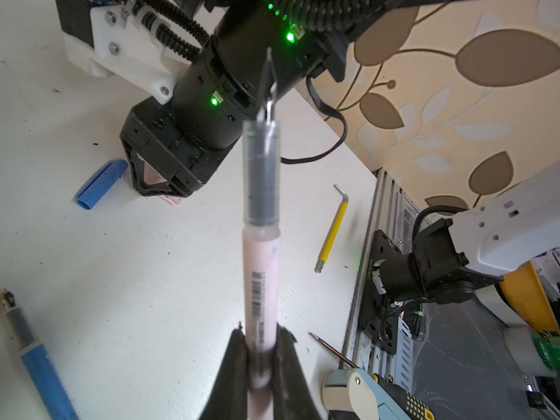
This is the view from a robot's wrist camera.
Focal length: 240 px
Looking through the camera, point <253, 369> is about 3.1 in away.
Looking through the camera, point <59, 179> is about 7.8 in away.
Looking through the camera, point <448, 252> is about 12.0 in away.
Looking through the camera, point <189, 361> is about 8.1 in away.
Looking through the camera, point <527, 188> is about 9.9 in away.
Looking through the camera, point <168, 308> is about 8.3 in away.
